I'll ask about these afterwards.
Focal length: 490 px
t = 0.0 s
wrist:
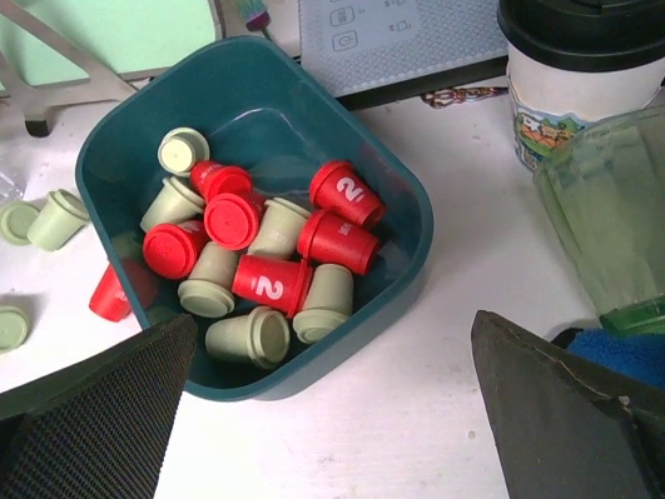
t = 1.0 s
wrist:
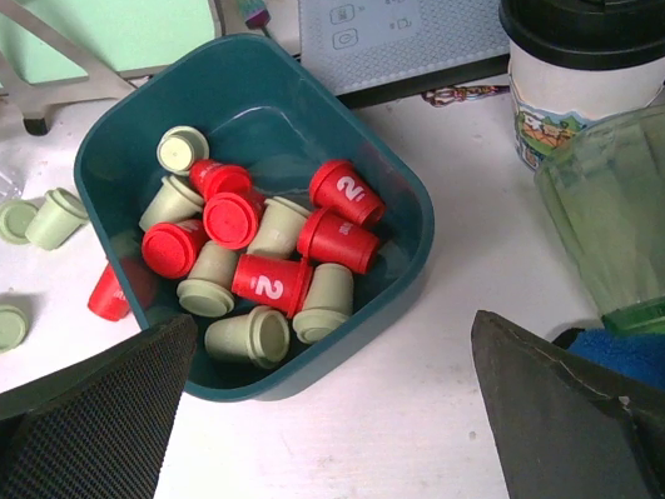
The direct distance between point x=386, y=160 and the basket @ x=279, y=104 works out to 14.6 centimetres.
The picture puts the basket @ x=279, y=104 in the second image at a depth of 38.0 centimetres.
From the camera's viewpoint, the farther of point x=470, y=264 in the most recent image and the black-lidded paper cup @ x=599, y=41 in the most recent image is point x=470, y=264 in the most recent image.
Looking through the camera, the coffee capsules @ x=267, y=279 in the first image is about 28.3 centimetres away.
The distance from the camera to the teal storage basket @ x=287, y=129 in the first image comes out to 38.0 centimetres.
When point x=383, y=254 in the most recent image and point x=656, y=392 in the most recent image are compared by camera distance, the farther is point x=383, y=254 in the most recent image.
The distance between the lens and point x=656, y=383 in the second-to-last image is 22.9 centimetres.
